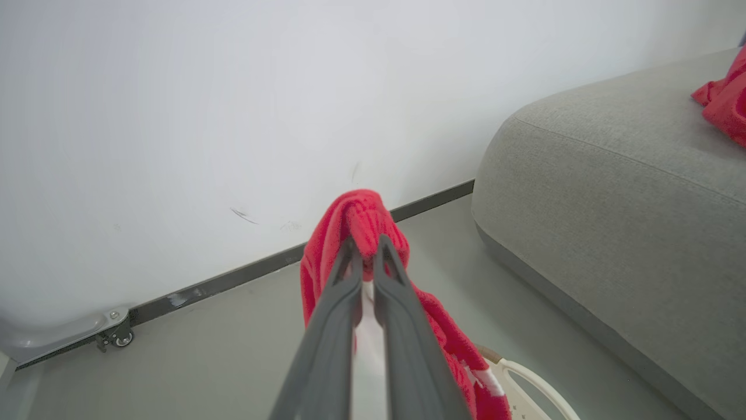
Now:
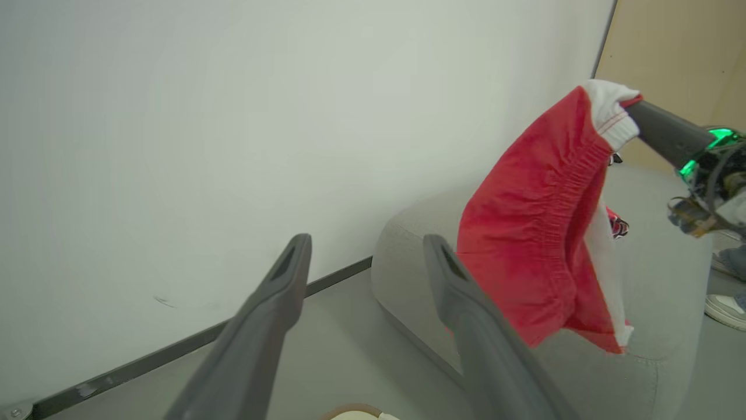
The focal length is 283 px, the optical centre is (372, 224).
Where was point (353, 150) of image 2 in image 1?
[454, 32]
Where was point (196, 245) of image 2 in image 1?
[270, 154]
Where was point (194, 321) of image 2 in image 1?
[275, 240]
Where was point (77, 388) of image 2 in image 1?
[168, 298]
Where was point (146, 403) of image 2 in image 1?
[231, 317]
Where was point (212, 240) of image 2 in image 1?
[287, 149]
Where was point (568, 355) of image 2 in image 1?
out of view
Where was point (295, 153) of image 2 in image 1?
[380, 33]
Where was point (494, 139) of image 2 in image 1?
[645, 25]
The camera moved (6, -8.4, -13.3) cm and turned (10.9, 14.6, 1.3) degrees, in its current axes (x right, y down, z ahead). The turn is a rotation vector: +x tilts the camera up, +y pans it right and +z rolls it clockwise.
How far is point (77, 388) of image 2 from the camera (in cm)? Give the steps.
Match in image 1: (168, 298)
Lens distortion: too large to triangulate
Depth by eye ≈ 60.7 cm
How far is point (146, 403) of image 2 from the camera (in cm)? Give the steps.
Match in image 1: (231, 317)
Lens distortion: too large to triangulate
Depth by eye ≈ 62.3 cm
